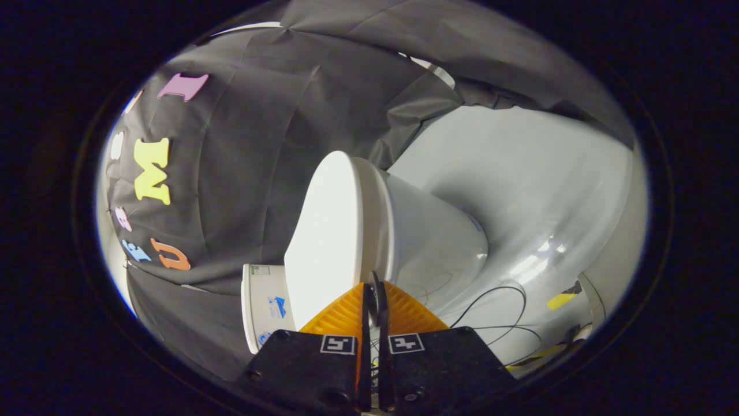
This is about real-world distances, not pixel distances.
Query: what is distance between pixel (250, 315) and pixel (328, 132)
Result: around 88.8 cm
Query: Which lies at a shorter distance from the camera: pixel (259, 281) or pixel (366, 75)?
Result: pixel (259, 281)
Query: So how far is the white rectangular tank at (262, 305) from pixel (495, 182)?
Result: around 82.2 cm
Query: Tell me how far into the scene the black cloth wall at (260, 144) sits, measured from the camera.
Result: around 67.8 cm
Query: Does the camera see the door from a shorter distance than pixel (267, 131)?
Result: not in view
